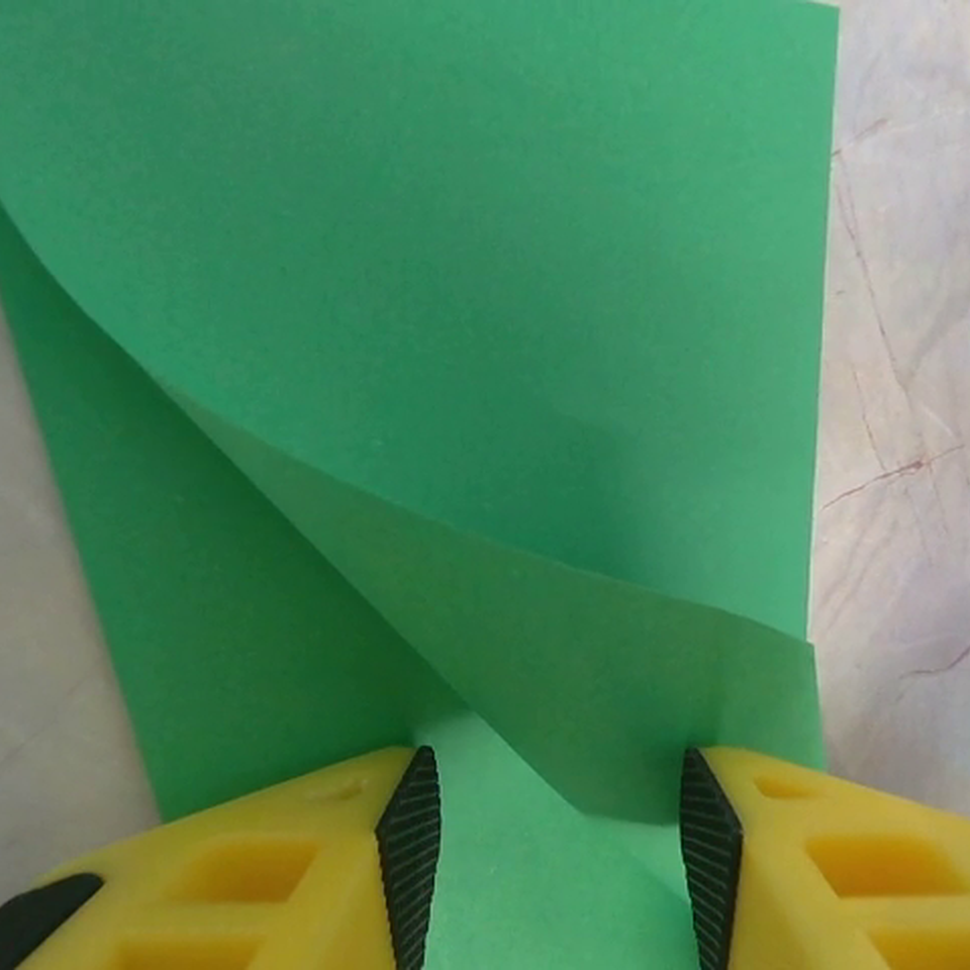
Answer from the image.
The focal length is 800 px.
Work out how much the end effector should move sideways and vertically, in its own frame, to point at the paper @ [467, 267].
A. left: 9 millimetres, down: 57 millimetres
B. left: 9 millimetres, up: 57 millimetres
B.

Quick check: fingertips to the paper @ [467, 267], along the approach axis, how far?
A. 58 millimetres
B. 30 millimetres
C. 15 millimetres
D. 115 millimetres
C.

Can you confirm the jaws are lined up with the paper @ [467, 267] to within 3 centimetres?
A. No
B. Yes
A.

